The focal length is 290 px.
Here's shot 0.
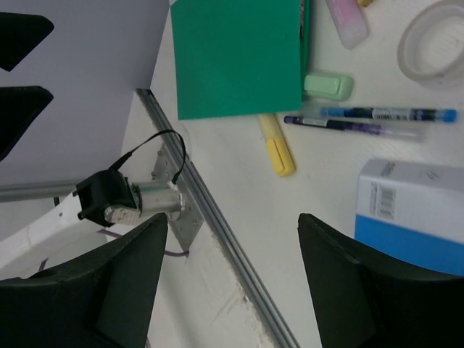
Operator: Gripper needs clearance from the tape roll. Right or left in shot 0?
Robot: Left
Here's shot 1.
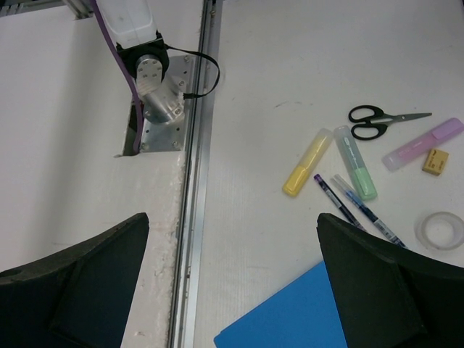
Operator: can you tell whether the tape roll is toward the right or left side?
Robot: Right
